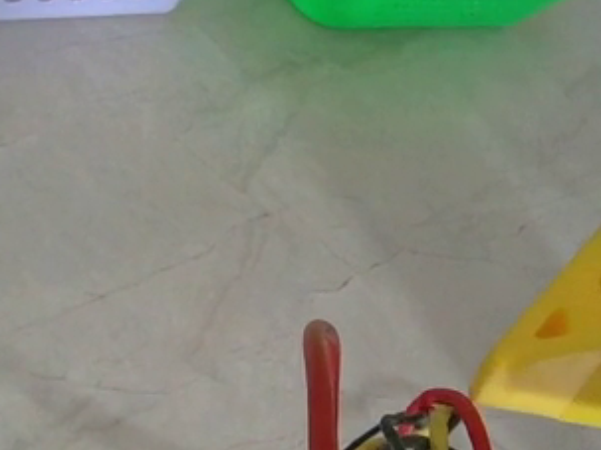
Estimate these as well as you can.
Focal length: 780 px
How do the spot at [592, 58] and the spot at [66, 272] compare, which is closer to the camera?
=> Pretty sure it's the spot at [66, 272].
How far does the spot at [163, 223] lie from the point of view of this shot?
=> About 36.7 cm.
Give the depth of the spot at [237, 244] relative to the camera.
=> Around 38.1 cm.
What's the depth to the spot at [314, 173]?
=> 42.0 cm or so.
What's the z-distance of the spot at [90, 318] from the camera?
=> The depth is 33.4 cm.
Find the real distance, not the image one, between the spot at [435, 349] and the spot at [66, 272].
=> About 19.4 cm.
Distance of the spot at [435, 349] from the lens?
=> It's roughly 41.2 cm from the lens.
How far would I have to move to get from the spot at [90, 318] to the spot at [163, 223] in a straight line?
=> Somewhere around 5.9 cm.
